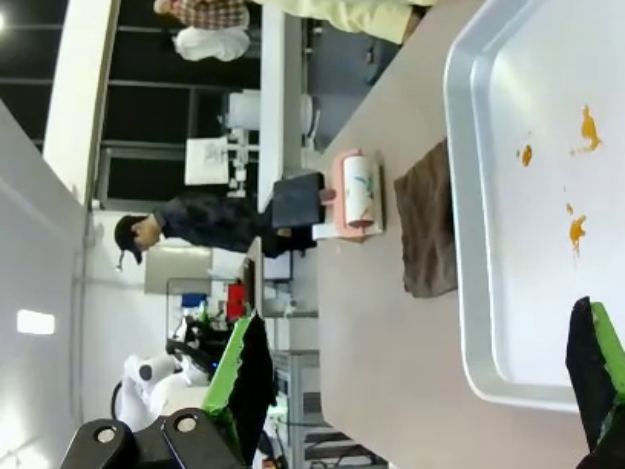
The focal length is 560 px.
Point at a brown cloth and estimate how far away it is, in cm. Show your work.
Position in the image: (423, 189)
Endpoints: (420, 162), (432, 296)
Apparent size = √((432 − 420)² + (296 − 162)²) = 135 px
Real size ≈ 16.3 cm
Depth = focal length × real size / apparent size = 560 × 16.3 / 135 = 67.6 cm
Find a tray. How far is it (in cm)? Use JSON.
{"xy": [558, 57], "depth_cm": 41.5}
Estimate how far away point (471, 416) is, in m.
0.514
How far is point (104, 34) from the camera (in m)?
6.516
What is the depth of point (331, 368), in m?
1.098
